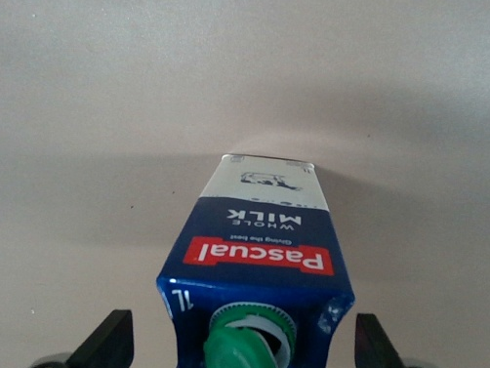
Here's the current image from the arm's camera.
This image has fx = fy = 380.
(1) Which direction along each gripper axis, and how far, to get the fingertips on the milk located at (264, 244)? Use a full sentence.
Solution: For the jaws to reach the milk located at (264, 244), they need to travel 0.8 centimetres to the right, 4.0 centimetres up and 0.0 centimetres forward.
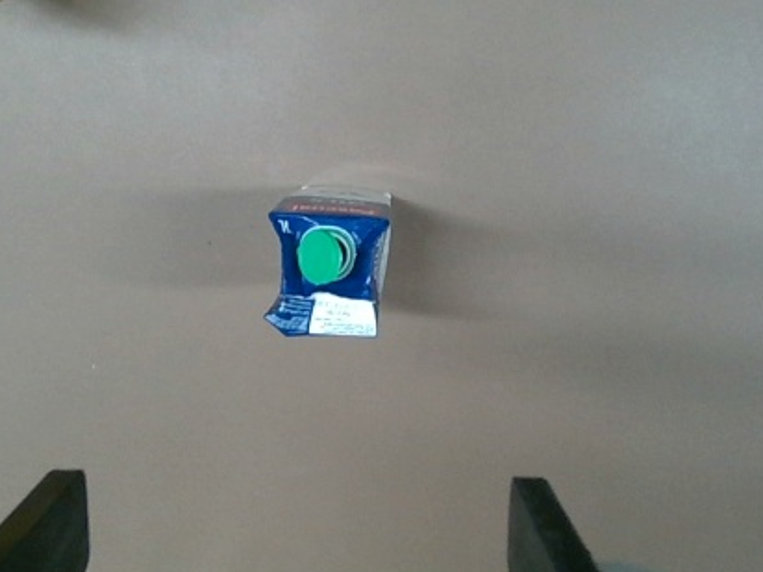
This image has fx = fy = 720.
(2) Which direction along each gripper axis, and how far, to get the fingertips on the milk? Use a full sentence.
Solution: For the jaws to reach the milk, they need to travel 0.2 centimetres to the right, 2.9 centimetres up and 24.6 centimetres forward.
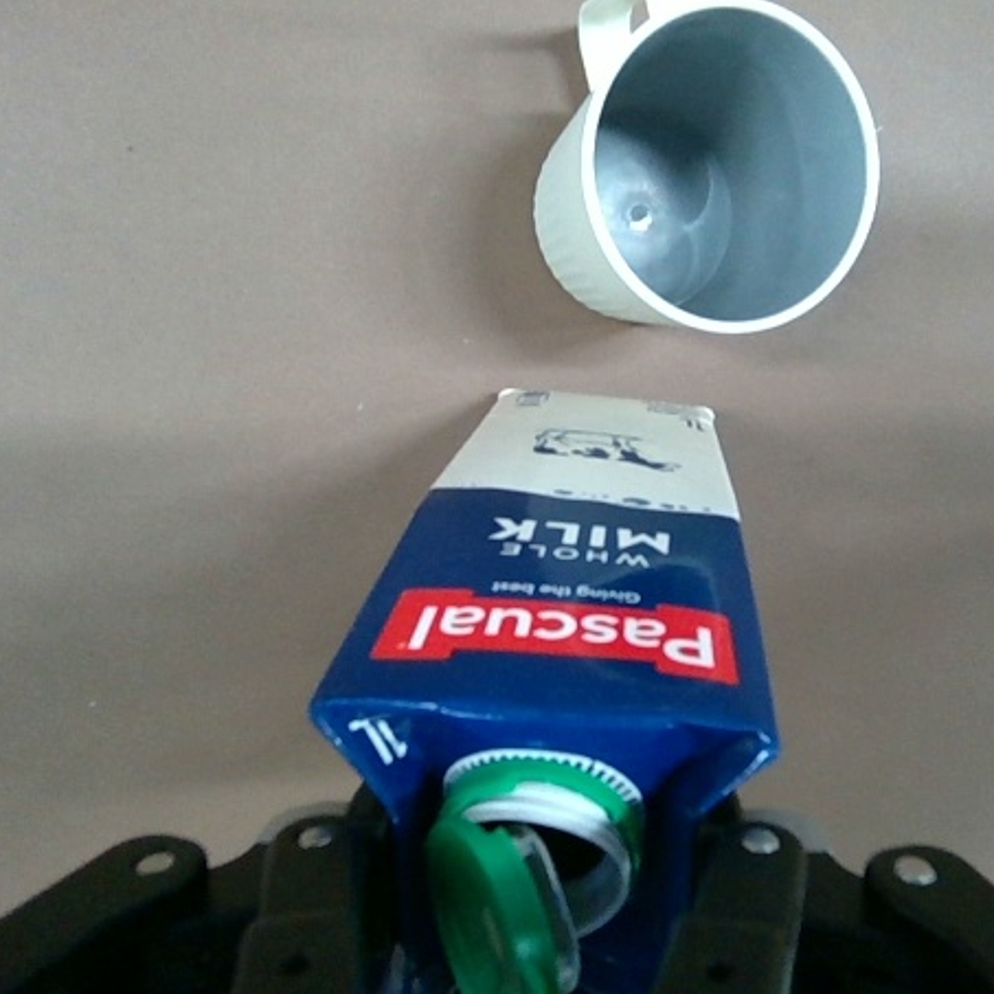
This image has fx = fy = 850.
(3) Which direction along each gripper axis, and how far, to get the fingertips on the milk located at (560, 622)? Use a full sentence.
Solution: For the jaws to reach the milk located at (560, 622), they need to travel 0.2 centimetres to the right, 4.1 centimetres up and 2.1 centimetres back.
